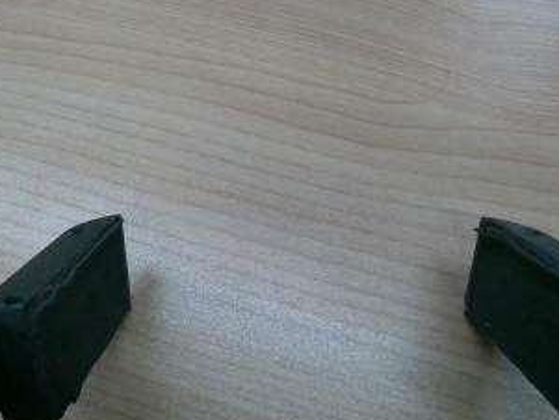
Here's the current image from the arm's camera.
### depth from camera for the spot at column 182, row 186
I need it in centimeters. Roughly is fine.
About 12 cm.

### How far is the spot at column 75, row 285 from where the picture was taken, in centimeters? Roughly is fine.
About 7 cm.

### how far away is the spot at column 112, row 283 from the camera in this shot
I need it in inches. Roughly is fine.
About 3 in.

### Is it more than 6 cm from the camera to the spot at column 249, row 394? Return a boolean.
True

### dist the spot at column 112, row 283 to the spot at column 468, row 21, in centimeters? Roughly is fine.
About 16 cm.

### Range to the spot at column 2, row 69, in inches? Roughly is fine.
About 5 in.

